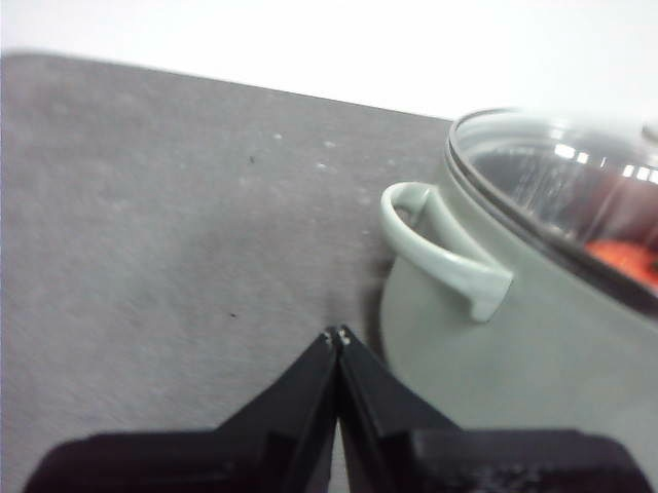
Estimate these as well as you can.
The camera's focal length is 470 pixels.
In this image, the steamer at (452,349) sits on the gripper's right.
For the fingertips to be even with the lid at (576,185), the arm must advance 20.1 centimetres.
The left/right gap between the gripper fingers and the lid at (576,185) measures 16.4 centimetres right.
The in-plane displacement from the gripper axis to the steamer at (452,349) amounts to 5.1 centimetres right and 4.3 centimetres down.
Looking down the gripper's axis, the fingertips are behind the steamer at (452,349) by 6.3 centimetres.
